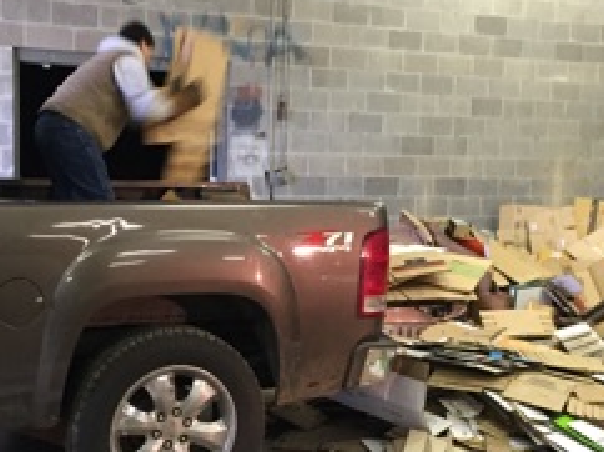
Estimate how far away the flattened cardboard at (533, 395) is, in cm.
532.8
